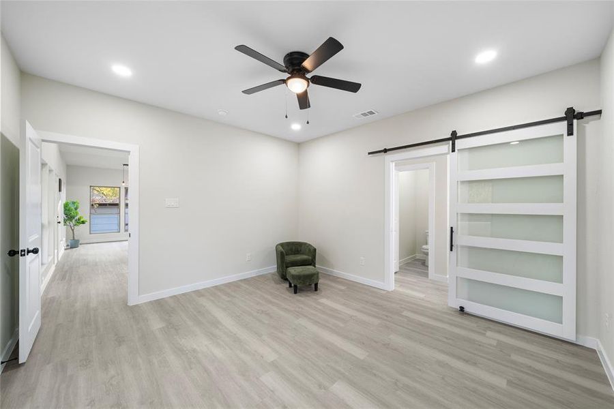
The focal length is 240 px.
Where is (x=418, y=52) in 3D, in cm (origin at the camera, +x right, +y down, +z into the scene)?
(108, -147, 229)

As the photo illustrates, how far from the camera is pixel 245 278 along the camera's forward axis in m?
4.54

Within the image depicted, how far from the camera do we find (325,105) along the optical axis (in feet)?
11.5

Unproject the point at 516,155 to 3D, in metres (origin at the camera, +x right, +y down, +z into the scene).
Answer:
(2.47, -0.58, 2.79)

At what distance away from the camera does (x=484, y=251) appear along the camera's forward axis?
9.93 feet

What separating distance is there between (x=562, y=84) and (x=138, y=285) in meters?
5.73

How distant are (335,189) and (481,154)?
2446mm

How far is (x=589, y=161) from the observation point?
2367 millimetres

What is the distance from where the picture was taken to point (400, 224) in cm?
557

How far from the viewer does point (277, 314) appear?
3.07m

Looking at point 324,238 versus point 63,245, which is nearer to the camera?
point 324,238

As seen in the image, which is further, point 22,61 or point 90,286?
point 90,286

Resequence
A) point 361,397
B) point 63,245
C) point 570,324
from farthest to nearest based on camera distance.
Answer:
point 63,245 > point 570,324 > point 361,397

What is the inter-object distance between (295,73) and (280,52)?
0.29m

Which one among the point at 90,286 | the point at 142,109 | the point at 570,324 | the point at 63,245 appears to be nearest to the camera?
the point at 570,324

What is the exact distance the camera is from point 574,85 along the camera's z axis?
246 centimetres

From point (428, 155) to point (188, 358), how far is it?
3830 millimetres

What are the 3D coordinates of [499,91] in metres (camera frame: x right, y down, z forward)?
(2.35, -1.38, 2.88)

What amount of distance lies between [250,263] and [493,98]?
4567 mm

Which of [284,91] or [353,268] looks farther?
[353,268]

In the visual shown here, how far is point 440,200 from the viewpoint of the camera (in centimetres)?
458

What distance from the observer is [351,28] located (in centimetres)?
198

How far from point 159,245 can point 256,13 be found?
10.8ft
